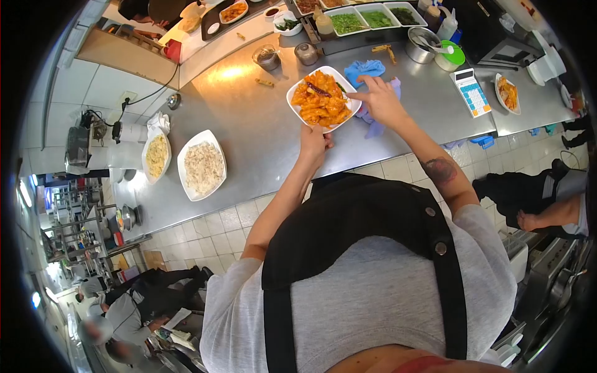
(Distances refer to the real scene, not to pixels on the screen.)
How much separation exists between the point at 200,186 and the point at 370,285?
61.9cm

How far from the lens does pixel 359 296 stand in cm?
16.0

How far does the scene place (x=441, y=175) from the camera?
1.052 feet

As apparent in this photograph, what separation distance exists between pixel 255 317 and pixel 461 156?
1.709m

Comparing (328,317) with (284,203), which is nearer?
(328,317)

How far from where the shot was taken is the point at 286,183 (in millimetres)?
381

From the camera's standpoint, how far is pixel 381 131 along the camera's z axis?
51.3 cm

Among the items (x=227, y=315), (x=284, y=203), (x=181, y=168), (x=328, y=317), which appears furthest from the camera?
(x=181, y=168)

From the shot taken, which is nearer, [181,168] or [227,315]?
[227,315]

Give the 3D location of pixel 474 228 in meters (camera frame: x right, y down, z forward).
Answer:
(0.250, 0.049, 0.204)

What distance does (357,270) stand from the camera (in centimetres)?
18.1

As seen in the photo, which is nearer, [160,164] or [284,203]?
[284,203]

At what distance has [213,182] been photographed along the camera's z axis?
595mm

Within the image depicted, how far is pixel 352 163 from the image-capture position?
0.549 metres

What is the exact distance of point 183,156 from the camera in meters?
0.600

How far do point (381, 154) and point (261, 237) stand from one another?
407 millimetres

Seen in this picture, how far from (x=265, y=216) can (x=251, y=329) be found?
0.245 m

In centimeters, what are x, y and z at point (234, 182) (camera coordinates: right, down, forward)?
(-25.5, -4.7, 63.0)

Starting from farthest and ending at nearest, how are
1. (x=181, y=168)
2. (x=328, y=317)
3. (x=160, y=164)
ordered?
1. (x=160, y=164)
2. (x=181, y=168)
3. (x=328, y=317)

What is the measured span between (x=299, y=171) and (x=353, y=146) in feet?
0.807

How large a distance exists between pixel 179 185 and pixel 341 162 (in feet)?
2.339

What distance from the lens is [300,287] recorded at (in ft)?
0.577

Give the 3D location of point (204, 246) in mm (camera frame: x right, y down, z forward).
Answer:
(-1160, 563, 1861)
